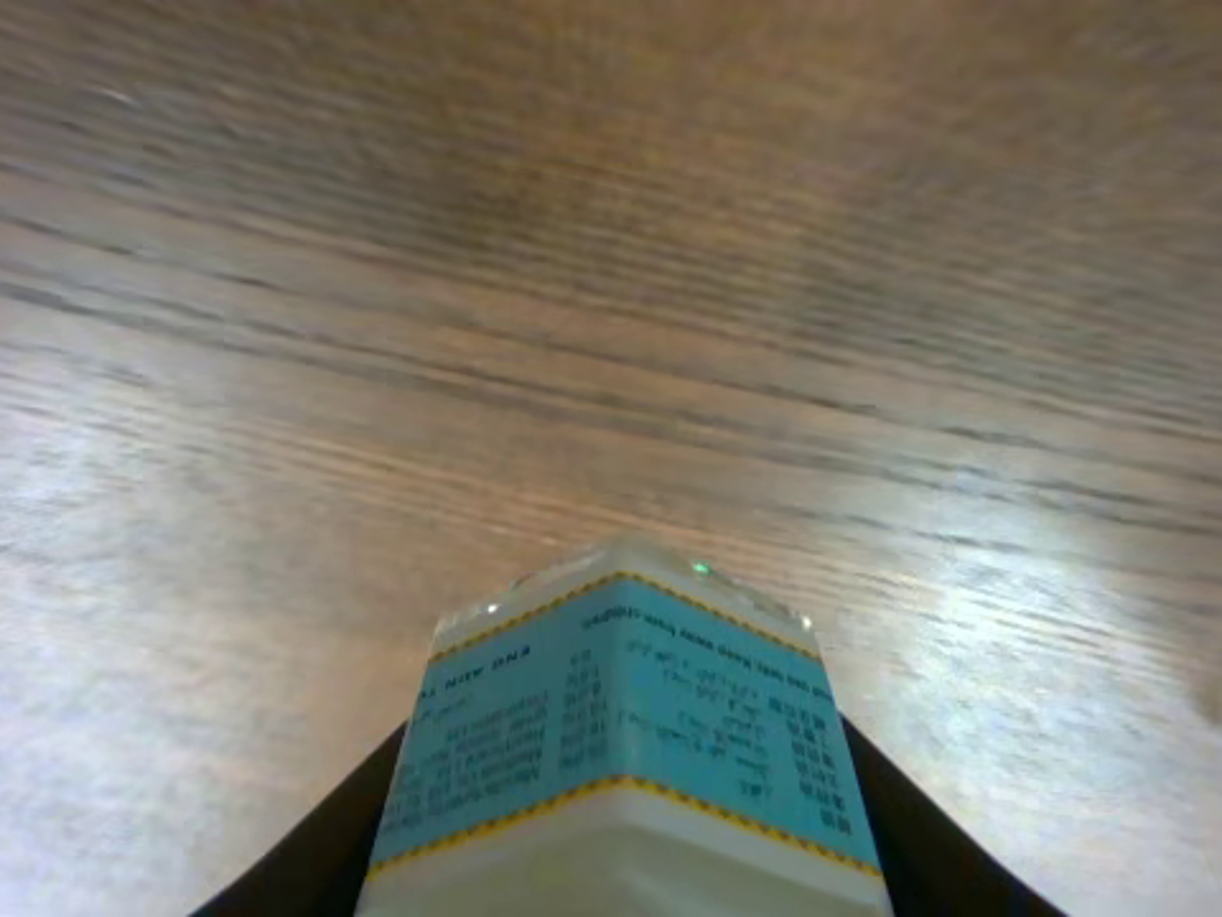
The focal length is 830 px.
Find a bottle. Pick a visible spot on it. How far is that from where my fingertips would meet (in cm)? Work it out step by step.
Where the fingertips would meet: at (627, 753), depth ≈ 9.5 cm
Bottle: at (622, 785), depth ≈ 6.0 cm
Ahead = object depth − fingertip depth = 6.0 − 9.5 = -3.5 cm
Right of the fingertips ≈ 0.0 cm
Down from the fingertips ≈ -1.0 cm
Distance = √(ahead² + right² + down²) = √((-3.5)² + 0.0² + (-1.0)²) = 3.6 cm
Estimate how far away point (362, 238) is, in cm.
12.8
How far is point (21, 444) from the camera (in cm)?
14.6
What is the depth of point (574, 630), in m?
0.07
